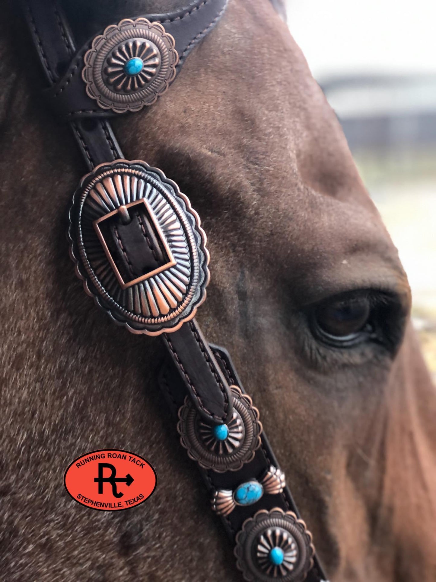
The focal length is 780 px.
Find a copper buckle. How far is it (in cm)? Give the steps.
Position in the image: (157, 231)
Opposite edges: (119, 207), (150, 276)
Span in the image = sqrt((150 - 119)^2 + (276 - 207)^2) = 76 px
True span: about 3.4 cm
Depth = focal length * true span / span in the image = 780 * 3.4 / 76 = 34.9 cm
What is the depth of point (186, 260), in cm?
35.9
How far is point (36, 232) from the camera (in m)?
0.365
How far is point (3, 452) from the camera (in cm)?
36.6
